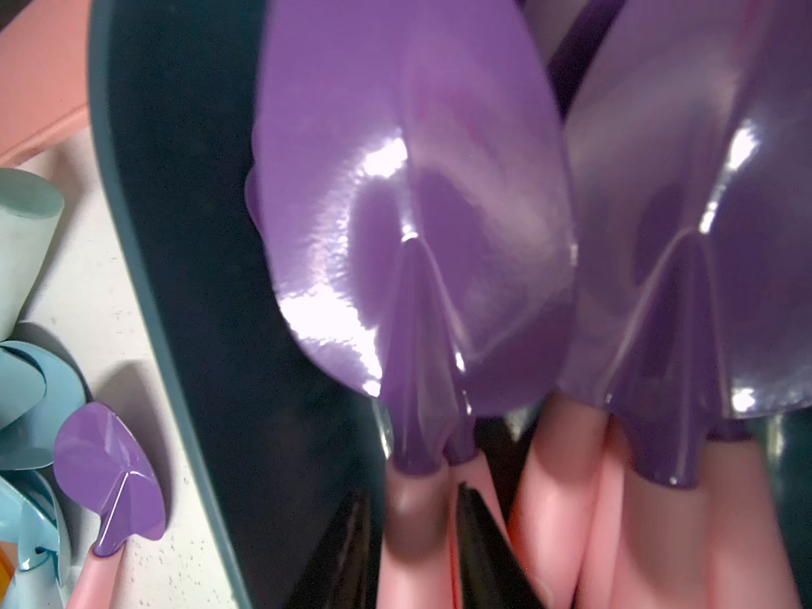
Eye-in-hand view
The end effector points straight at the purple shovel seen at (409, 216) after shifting 0.0cm to the left and 7.1cm up.
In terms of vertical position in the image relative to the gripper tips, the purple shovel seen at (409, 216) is further up.
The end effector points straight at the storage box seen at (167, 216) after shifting 5.7cm to the left and 6.9cm up.
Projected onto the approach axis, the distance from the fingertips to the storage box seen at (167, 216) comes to 1.8cm.
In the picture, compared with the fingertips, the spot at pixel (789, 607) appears lower.
